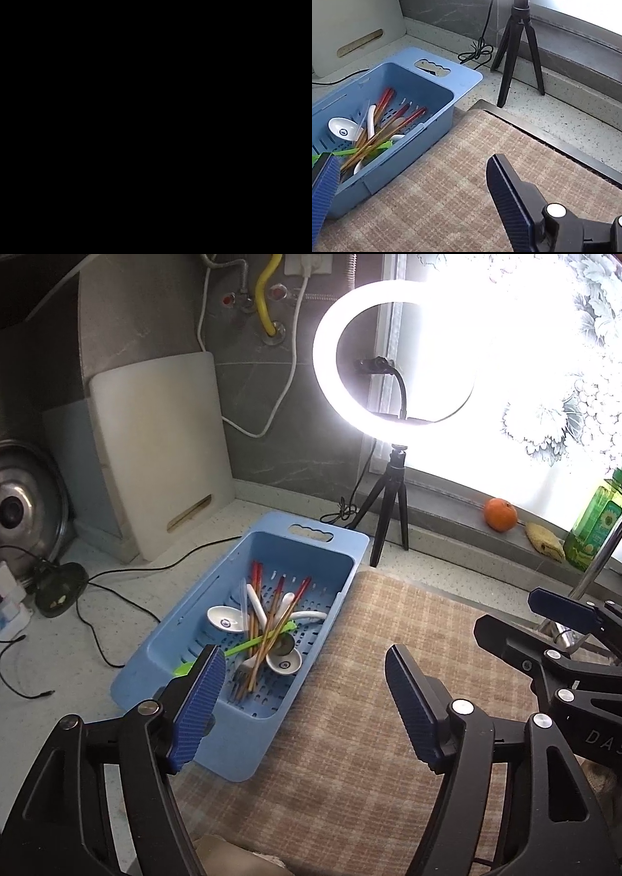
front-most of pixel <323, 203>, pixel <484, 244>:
pixel <323, 203>
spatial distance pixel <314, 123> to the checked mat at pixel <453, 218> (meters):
0.270
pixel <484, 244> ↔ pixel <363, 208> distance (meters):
0.158
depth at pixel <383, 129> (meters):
0.408
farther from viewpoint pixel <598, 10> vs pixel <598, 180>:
pixel <598, 10>
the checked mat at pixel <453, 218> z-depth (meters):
0.305
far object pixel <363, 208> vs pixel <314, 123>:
pixel <314, 123>
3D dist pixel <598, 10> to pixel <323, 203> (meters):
0.534
